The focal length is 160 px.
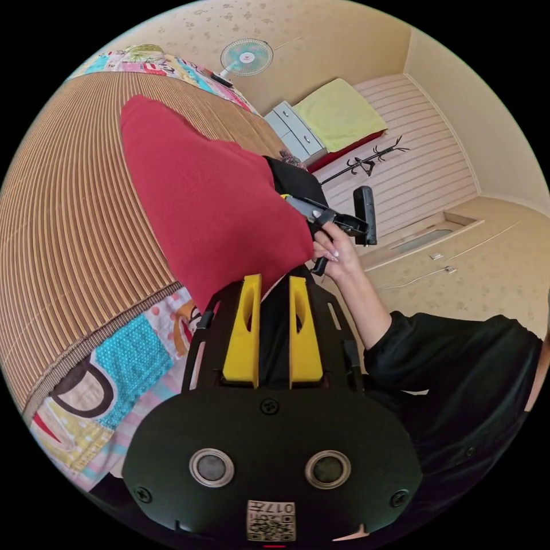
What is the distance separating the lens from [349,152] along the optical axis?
2015 mm

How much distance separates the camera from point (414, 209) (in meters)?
2.14

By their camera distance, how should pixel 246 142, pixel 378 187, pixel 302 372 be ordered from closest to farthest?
pixel 302 372 < pixel 246 142 < pixel 378 187

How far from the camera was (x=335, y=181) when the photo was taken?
241.2 centimetres

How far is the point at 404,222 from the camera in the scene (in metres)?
2.34

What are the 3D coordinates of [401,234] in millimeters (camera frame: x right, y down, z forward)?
(2351, -894, 2438)

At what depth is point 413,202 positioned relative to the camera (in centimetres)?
207.0

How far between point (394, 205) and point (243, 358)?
132.43 inches

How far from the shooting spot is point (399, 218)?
7.742ft

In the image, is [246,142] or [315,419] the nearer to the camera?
[315,419]

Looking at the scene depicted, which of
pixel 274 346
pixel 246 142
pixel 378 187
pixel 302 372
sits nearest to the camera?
pixel 302 372

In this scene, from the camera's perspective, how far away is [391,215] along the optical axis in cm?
238.9

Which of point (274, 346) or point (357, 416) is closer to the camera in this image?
point (357, 416)

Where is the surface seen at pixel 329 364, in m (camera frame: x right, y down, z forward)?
(0.024, 0.038, 0.066)

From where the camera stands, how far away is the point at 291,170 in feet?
2.04

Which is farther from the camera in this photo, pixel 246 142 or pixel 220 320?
pixel 246 142

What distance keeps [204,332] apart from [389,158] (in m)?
3.32

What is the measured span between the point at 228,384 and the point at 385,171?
10.781 feet

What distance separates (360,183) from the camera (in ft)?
7.33

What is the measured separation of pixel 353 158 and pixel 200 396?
3.16 meters

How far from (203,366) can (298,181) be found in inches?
30.45

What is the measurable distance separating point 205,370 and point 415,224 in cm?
358.1

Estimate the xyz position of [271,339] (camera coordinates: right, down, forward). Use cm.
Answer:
(-1.6, 15.1, 40.6)
